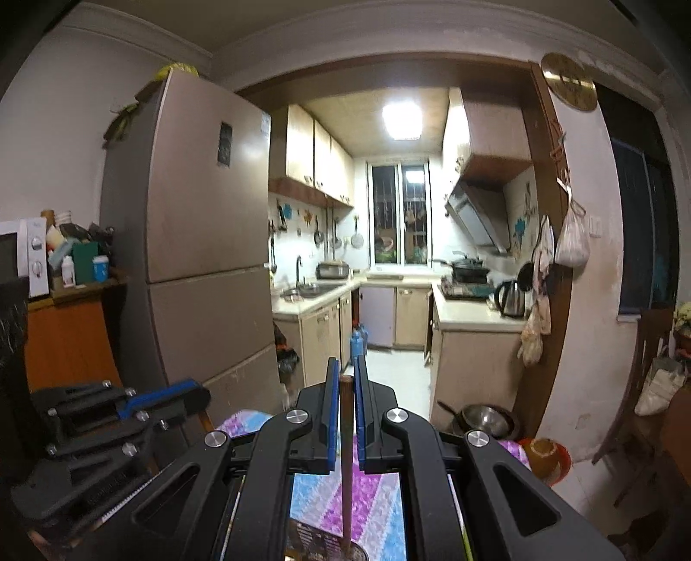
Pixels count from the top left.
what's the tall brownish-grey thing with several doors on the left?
a fridge
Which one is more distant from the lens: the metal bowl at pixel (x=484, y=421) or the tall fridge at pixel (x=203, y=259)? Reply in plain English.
The metal bowl sits farther back.
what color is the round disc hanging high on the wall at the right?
the round disc is gold.
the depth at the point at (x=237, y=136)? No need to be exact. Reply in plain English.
Looks like 3 ft.
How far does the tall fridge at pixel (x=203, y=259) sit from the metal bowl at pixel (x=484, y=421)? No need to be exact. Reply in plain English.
Around 5 ft.
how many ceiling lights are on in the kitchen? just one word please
one
